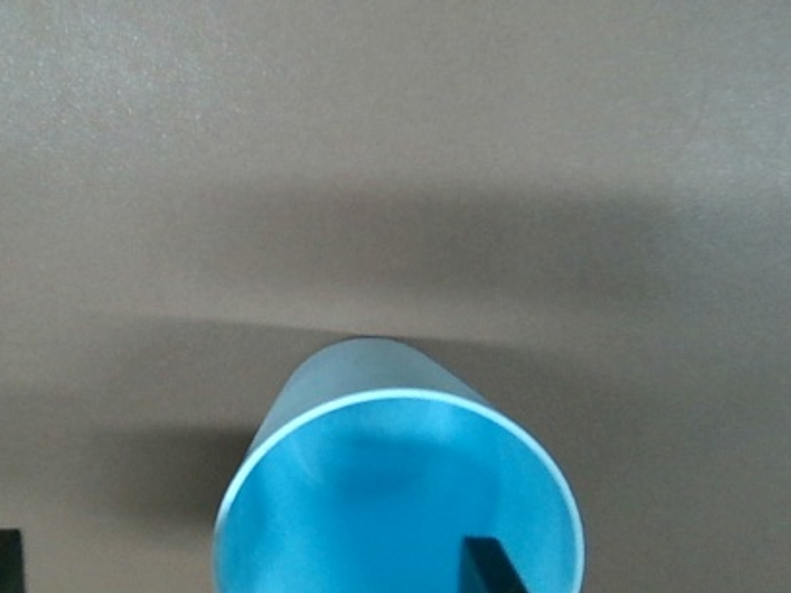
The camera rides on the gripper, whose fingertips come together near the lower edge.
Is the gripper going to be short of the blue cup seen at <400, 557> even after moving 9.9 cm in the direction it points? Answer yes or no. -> no
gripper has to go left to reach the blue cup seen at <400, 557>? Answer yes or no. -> no
